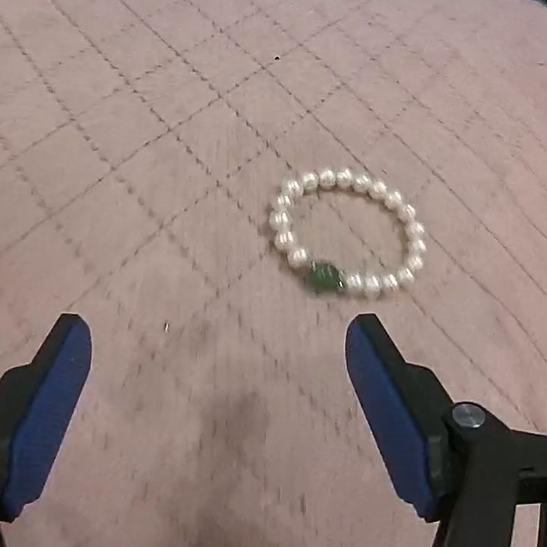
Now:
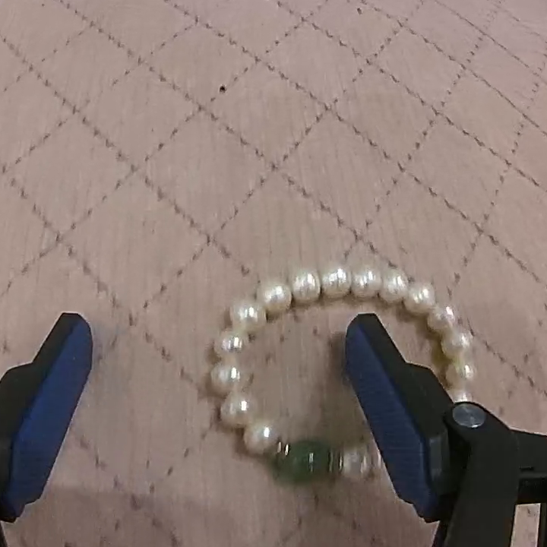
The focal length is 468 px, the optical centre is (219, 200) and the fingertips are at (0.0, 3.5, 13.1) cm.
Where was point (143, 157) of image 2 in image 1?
[225, 90]
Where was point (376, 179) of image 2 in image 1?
[370, 130]
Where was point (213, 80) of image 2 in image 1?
[271, 51]
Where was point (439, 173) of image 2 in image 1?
[410, 134]
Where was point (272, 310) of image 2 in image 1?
[308, 188]
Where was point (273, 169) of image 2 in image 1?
[307, 113]
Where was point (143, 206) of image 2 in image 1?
[226, 120]
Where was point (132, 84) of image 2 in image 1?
[216, 44]
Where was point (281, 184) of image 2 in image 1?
[311, 122]
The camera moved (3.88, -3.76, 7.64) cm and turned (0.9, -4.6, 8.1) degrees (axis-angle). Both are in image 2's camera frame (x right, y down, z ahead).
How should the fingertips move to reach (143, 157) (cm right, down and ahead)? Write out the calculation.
Same point in image 1: (225, 90)
Lens distortion: small
Corrected for the turn = (225, 90) rotated by (-0.9, 4.6, -8.1) degrees = (247, 95)
Parallax in x = 247 - 143 = 104 px
Pixels from centre = 247 - 219 = 28 px
Depth = (focal length * move right - pixels from centre * move ahead) / parallax = (468 * 3.88 - 28 * 7.64) / 104 = (1815.84 - 213.92) / 104 = 1601.92 / 104 = 15.4 cm
Right of the camera = (x - centre x) * depth / focal length = (143 - 219) * 15.4 / 468 = -2.5 cm
Down from the camera = (y - centre y) * depth / focal length = (157 - 200) * 15.4 / 468 = -1.4 cm
From the fingertips = (right, down, depth) - fingertips = (-2.5, -1.4, 15.4) - (0.0, 3.5, 13.1) = (-2.5, -4.9, 2.3) cm
Between the fingers? no
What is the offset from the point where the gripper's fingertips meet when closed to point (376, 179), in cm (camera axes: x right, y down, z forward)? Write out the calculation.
Same point in image 1: (370, 130)
Lens distortion: too large to triangulate
Estimated depth ~ 14.6 cm
Right of the camera ~ 5.1 cm
Down from the camera ~ -0.7 cm
From the fingertips = (right, down, depth) - fingertips = (5.1, -0.7, 14.6) - (0.0, 3.5, 13.1) = (5.1, -4.2, 1.5) cm
Between the fingers? no
